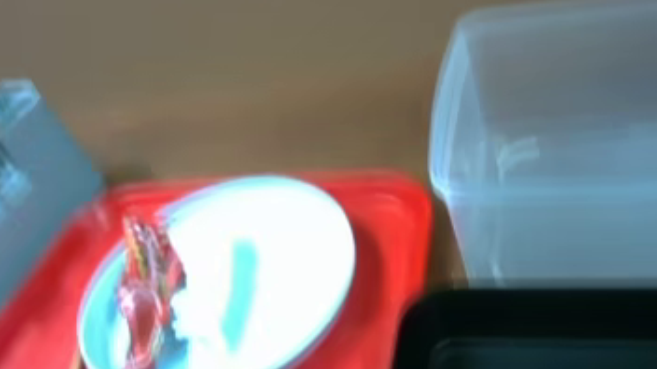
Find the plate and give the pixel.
column 288, row 248

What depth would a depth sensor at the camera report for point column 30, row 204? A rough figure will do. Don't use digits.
Four hundred ninety-two millimetres

